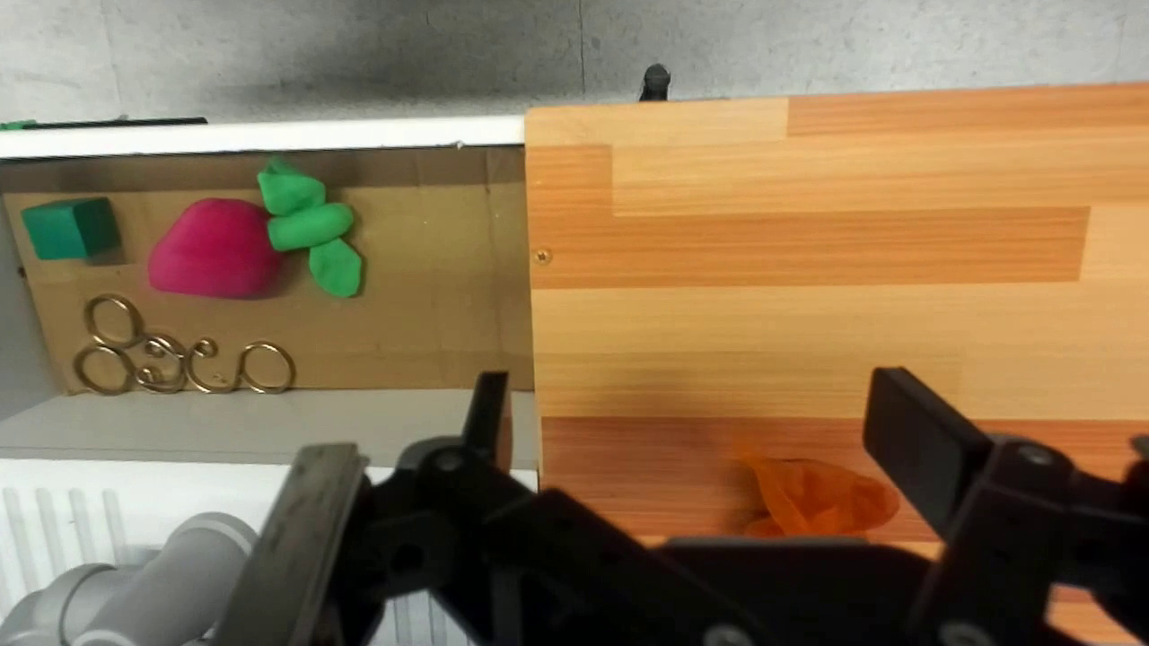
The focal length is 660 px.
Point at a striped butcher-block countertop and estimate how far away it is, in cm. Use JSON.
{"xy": [808, 342], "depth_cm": 29.8}
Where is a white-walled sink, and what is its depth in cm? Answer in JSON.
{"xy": [403, 134], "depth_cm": 29.5}
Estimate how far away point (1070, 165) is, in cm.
27.0
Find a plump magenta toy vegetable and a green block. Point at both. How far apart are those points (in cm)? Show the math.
Plump magenta toy vegetable: at (214, 248), depth ≈ 37.5 cm
Green block: at (71, 230), depth ≈ 36.5 cm
Offset across the image ≈ 7.5 cm
Depth offset = 37.5 - 36.5 = 1.0 cm
Distance = sqrt(offset across the image^2 + depth offset^2) = sqrt(7.5^2 + 1.0^2) = 7.6 cm
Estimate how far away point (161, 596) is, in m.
0.301
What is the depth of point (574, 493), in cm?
32.2
